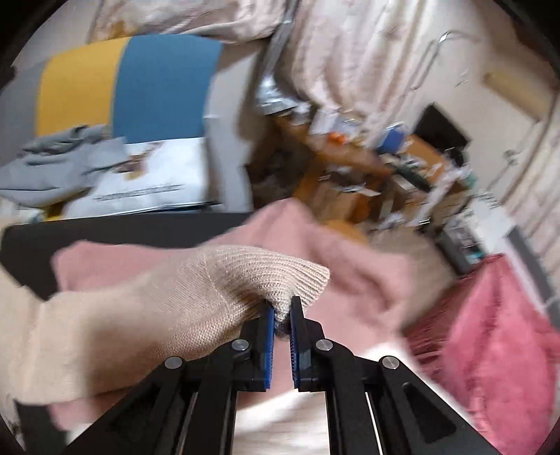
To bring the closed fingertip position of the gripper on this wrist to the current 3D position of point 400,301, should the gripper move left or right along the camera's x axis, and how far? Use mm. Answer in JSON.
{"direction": "right", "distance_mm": 141}

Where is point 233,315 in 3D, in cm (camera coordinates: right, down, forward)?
(-2.7, 4.1, 12.0)

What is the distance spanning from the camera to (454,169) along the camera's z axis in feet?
4.341

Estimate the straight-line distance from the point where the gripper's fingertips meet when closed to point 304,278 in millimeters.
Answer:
22

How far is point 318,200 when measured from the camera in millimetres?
938

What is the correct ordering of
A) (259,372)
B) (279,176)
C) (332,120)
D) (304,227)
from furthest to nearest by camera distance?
(279,176), (332,120), (304,227), (259,372)

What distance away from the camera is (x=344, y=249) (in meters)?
0.258

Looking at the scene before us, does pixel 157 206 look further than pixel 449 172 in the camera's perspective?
No

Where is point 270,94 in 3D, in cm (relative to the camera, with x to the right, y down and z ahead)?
(-4.1, -70.9, 83.2)

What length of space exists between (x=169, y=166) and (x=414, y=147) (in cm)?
173.4

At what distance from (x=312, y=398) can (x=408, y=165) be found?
4.701ft

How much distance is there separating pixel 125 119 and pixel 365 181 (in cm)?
109.6

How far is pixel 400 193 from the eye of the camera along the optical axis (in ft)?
3.730

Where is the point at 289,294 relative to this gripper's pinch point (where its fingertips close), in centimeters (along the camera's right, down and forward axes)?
(0.5, -1.0, -1.1)

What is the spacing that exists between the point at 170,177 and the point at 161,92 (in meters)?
0.371

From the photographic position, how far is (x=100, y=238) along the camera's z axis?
23.5 centimetres

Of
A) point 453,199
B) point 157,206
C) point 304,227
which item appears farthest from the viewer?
point 453,199

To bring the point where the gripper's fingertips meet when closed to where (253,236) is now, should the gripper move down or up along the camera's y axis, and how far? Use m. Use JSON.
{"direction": "up", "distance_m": 0.047}

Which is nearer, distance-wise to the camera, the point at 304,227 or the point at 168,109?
the point at 304,227

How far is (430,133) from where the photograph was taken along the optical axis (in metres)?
1.384

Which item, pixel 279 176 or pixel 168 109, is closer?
pixel 168 109

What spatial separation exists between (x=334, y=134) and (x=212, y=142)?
0.601 metres

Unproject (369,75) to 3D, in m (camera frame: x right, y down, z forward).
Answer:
(0.507, -0.952, 0.849)

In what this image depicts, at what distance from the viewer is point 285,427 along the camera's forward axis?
0.509 ft

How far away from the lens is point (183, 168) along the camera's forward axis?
54.9 cm

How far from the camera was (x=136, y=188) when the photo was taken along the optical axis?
0.477 m

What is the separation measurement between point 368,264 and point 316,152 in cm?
60.2
